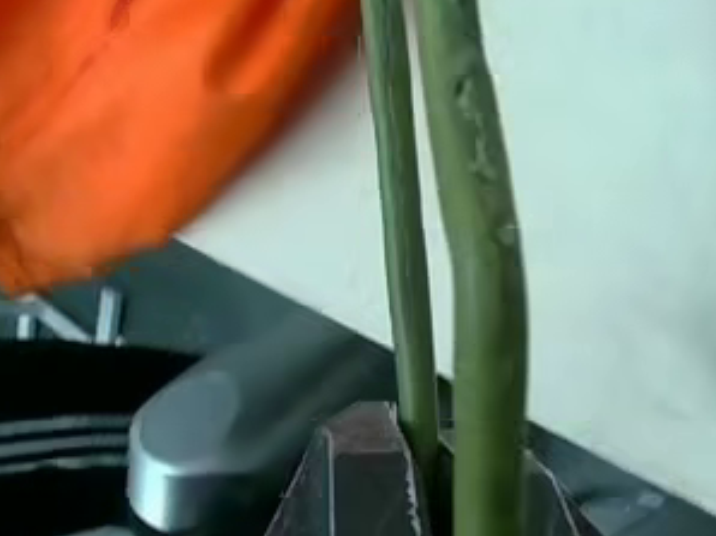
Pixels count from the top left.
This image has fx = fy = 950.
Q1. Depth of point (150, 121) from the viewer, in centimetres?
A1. 23.8 centimeters

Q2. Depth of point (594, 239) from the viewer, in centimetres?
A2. 15.6 centimeters

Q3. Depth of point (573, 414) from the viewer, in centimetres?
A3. 15.7 centimeters

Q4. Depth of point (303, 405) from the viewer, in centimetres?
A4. 44.9 centimeters

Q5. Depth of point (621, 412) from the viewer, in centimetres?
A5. 15.0 centimeters

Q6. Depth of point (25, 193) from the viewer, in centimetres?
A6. 34.4 centimeters

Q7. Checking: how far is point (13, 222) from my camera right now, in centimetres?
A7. 38.2 centimeters

